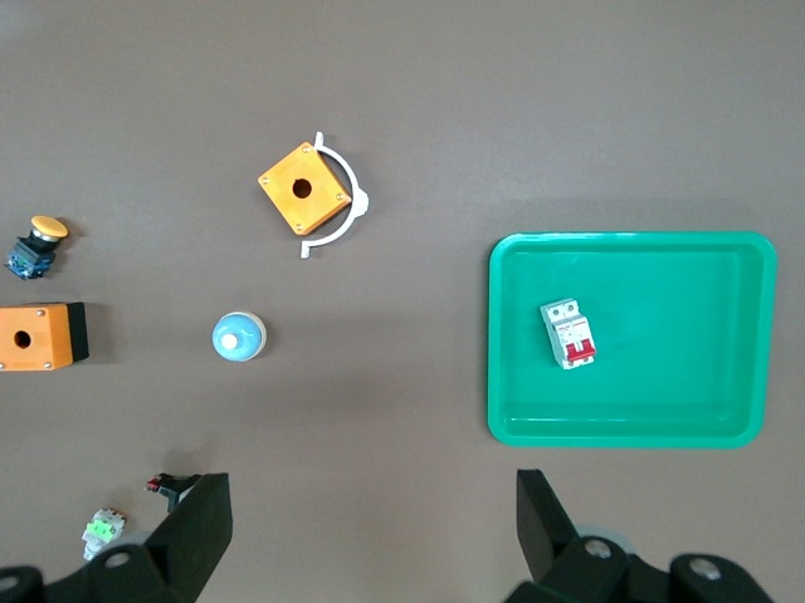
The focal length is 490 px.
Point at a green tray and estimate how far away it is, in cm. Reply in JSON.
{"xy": [679, 391], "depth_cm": 60.8}
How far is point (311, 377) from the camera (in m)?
0.635
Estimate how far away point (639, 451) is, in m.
0.623
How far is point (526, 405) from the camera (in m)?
0.621
